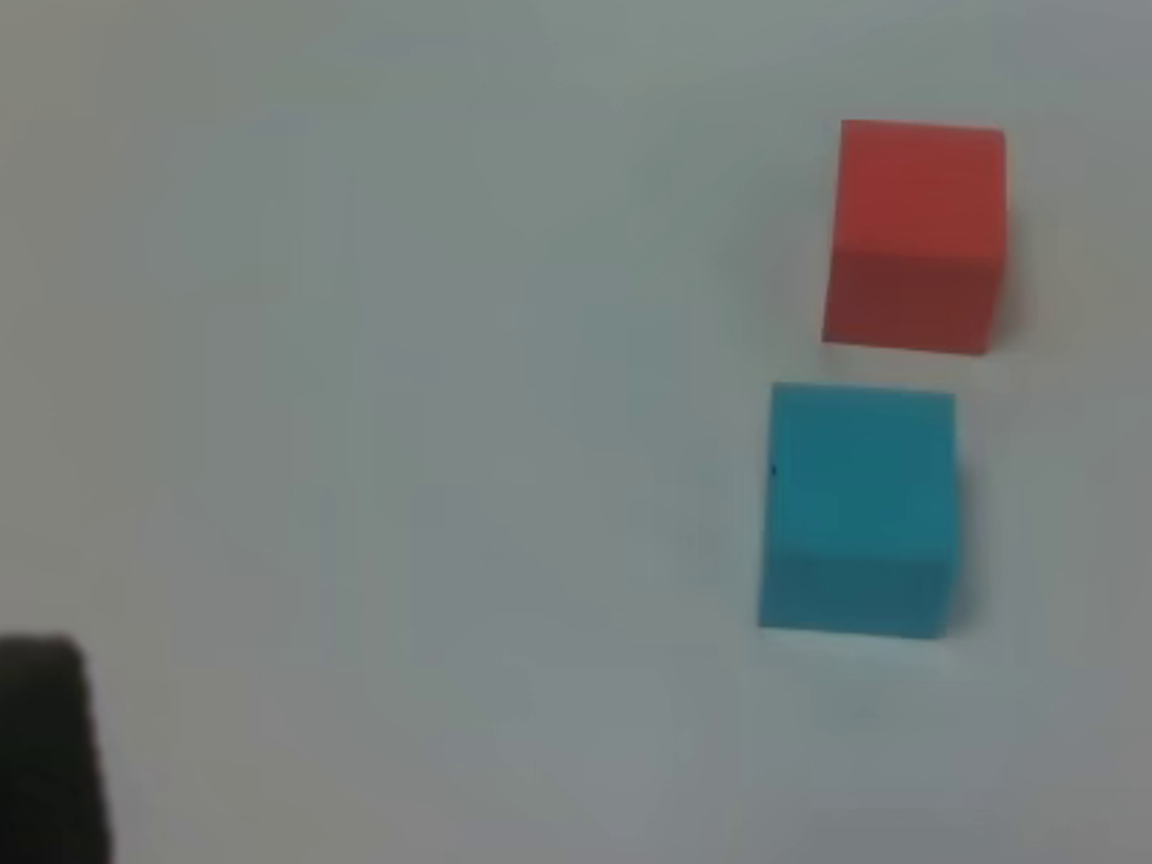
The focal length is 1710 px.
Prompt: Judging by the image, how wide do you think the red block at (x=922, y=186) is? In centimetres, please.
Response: Maybe 3.7 cm.

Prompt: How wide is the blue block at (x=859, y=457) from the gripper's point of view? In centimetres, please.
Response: About 3.8 cm.

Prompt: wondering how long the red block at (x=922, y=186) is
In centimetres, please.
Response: Estimated 5.3 cm.

